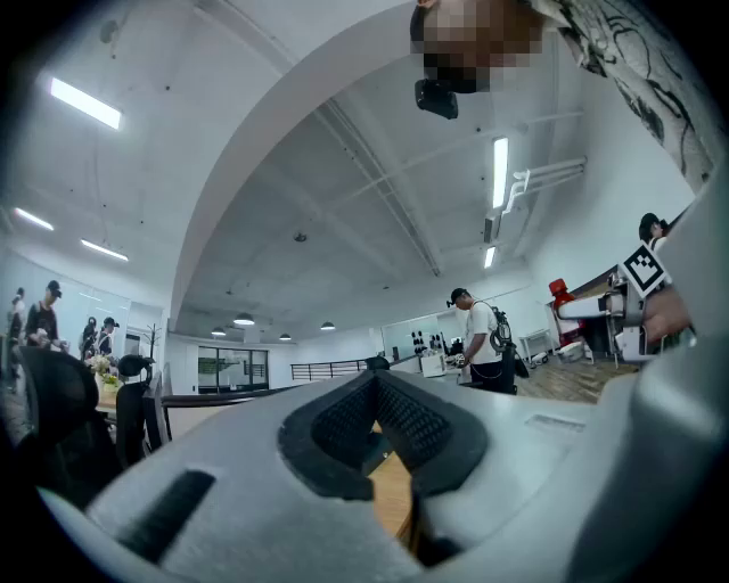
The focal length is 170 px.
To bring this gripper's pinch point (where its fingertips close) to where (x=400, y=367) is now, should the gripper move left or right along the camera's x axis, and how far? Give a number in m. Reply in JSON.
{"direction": "right", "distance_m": 0.431}

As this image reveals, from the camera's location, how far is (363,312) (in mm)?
6504

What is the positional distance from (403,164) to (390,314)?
4880mm

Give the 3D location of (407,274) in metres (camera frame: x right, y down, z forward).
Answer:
(1.288, -0.439, 5.809)

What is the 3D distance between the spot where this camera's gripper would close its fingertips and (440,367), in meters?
2.274

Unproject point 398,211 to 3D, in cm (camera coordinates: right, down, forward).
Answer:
(50.8, -137.8, 290.9)

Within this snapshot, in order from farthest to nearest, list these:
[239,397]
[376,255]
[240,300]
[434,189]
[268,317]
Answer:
[268,317]
[240,300]
[376,255]
[434,189]
[239,397]

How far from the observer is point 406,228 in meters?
3.261

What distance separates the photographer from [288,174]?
2.080m

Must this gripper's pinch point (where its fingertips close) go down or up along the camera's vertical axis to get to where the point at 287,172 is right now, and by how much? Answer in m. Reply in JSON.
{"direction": "up", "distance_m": 1.705}

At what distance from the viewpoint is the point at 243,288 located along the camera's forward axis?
4.808 metres

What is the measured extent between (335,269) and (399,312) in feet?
9.000

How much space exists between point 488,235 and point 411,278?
11.167 ft

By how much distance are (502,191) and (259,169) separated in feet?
11.300

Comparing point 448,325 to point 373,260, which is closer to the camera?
point 373,260

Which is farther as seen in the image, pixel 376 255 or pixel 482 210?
pixel 376 255

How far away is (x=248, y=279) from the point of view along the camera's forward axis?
175.29 inches

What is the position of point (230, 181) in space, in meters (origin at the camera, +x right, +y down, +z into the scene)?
(-0.813, -0.621, 0.741)

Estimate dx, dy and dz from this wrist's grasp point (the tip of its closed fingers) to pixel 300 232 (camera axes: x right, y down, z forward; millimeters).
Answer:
(-1009, -844, 2192)

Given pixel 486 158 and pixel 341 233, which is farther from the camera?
pixel 341 233

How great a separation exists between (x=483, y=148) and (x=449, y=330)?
18.915ft

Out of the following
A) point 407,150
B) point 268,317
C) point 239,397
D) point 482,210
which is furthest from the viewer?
point 268,317

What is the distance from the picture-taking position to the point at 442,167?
2172 mm

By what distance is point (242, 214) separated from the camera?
2.497 meters

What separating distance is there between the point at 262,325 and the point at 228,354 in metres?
1.845

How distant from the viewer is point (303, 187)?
91.89 inches

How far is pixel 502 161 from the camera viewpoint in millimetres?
1448
